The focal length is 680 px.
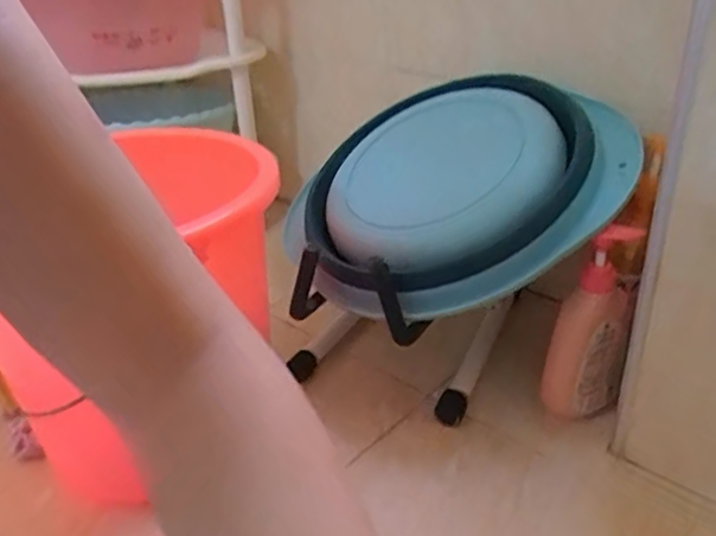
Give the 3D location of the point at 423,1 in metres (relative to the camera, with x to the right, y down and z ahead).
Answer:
(0.089, -0.358, 0.912)

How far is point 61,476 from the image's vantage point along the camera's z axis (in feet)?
2.14

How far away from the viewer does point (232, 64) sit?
101.9cm

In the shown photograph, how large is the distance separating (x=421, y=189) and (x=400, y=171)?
40 millimetres

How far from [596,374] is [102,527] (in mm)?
521

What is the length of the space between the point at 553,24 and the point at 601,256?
364 millimetres

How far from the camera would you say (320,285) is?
0.75 m

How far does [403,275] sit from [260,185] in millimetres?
168

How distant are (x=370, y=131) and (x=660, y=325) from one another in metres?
0.41

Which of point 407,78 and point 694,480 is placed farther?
point 407,78

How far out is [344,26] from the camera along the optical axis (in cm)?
105.1

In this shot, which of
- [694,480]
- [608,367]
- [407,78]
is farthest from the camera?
[407,78]

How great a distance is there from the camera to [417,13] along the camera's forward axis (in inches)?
36.65

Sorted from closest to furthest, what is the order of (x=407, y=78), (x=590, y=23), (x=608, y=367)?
(x=608, y=367), (x=590, y=23), (x=407, y=78)

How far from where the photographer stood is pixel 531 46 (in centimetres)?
91.5

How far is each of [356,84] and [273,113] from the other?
20.0 cm

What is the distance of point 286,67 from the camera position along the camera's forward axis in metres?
1.15

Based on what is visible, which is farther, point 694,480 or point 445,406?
point 445,406

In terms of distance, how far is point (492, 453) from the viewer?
2.363 feet

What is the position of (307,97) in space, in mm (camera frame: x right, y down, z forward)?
(-85, -288, 1147)

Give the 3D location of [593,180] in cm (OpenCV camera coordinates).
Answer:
(23.8, -8.8, 68.4)

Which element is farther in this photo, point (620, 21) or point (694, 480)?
point (620, 21)

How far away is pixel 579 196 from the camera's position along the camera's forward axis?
0.68 meters
